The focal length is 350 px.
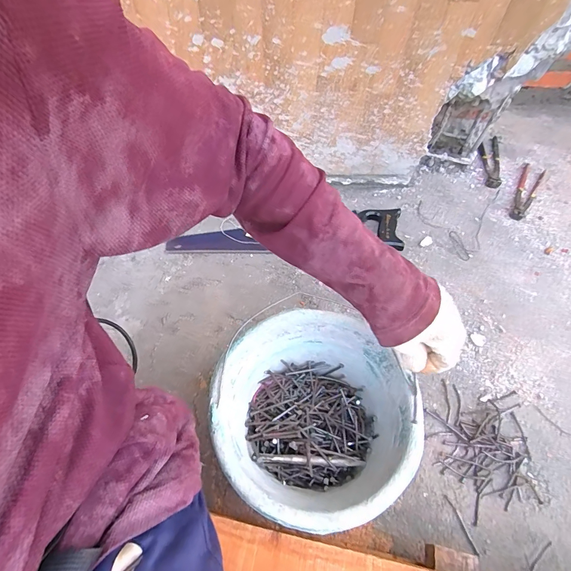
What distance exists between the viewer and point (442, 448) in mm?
567

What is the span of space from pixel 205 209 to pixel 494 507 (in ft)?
1.954

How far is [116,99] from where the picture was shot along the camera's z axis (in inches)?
7.24

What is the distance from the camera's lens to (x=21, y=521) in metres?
0.184

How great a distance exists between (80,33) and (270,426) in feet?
1.576

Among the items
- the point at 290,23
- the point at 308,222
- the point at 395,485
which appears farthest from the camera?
the point at 290,23

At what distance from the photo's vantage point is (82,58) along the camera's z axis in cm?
15.7

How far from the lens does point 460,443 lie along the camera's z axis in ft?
1.868

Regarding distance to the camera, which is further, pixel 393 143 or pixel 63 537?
pixel 393 143

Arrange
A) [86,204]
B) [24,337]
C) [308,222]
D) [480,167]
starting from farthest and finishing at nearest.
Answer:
[480,167]
[308,222]
[86,204]
[24,337]

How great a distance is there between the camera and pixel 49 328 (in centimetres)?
19.9

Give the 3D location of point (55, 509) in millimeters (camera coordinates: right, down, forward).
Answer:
(-137, 134, 210)

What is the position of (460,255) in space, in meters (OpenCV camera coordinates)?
(0.397, -0.067, 0.794)

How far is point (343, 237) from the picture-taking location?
0.330 metres

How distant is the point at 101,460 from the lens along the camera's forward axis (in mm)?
236

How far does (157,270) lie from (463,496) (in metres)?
0.689

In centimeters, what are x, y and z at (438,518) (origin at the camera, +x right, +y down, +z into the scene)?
(22.5, 34.3, 51.7)

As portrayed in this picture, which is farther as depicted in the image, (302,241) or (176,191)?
(302,241)

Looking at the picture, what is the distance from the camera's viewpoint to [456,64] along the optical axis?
0.640 metres

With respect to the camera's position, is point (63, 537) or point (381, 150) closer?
point (63, 537)

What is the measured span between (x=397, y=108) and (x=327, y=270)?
52.0 centimetres

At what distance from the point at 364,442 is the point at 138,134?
1.625 feet

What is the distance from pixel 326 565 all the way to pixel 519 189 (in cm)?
94.9
